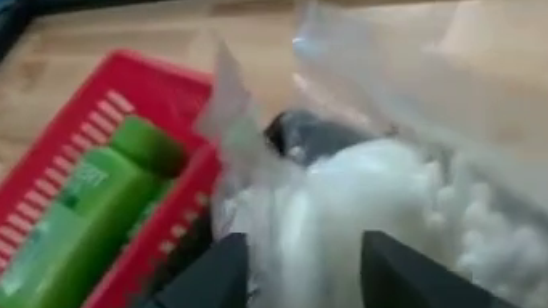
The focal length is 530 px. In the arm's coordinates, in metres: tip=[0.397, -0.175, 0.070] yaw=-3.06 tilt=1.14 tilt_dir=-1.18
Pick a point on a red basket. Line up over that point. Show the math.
Red basket: at (135, 85)
Spot straight below the gripper: (315, 261)
Gap right in the image: about -0.107 m
Gap up in the image: about 0.146 m
Image right, in the arm's axes = (cos(yaw), sin(yaw)) = (cos(-3.06), sin(-3.06)) = (-0.997, -0.082)
Image up, in the arm's axes = (-sin(yaw), cos(yaw)) = (0.082, -0.997)
Move = gap right * image right + gap up * image up = -0.107 * (-0.997, -0.082) + 0.146 * (0.082, -0.997) = (0.119, -0.137) m
New position = tip + move = (0.397, -0.175) + (0.119, -0.137) = (0.516, -0.312) m
Distance to move = sqrt(0.119^2 + (-0.137)^2) = 0.181 m
Lined up to begin with (within 0.02 m)? 0.181 >= 0.02, so no
